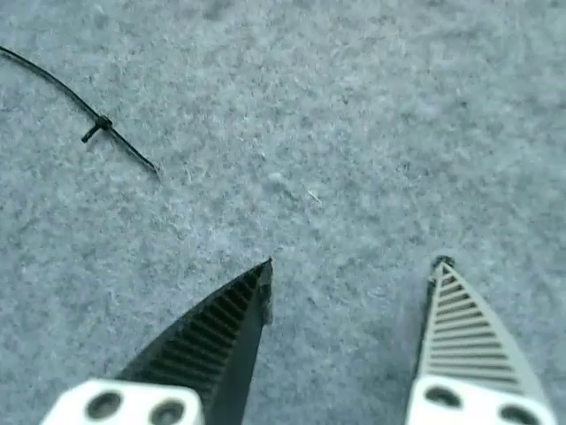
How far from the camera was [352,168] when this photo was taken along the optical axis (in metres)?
0.148

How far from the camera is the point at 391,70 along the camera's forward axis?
0.153 meters

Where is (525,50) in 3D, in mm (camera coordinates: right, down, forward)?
(88, -58, 144)

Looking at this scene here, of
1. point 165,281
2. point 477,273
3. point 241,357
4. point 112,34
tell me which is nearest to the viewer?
point 241,357

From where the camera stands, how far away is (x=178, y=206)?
159mm

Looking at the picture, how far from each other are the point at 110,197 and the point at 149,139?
29mm

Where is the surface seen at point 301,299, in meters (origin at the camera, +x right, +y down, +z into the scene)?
(0.006, 0.032, 0.144)

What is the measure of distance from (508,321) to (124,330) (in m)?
0.137

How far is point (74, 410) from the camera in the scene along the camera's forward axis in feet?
0.239

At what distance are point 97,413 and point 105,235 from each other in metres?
0.100

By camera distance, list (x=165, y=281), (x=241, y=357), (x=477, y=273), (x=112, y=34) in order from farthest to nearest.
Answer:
(x=112, y=34), (x=165, y=281), (x=477, y=273), (x=241, y=357)

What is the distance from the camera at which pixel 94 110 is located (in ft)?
0.577

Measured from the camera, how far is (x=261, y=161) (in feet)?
0.511

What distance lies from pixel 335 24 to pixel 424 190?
0.249ft

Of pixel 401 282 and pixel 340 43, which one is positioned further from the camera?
pixel 340 43

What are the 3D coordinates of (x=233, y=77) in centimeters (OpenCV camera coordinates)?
(-2.0, -5.5, 16.5)

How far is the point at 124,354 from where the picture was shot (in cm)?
15.3

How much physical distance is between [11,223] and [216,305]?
119 millimetres

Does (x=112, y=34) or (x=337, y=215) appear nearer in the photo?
(x=337, y=215)

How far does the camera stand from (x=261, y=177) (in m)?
0.155

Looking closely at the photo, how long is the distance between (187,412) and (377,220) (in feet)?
0.305

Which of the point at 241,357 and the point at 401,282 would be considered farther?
the point at 401,282

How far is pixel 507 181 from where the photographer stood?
137 millimetres
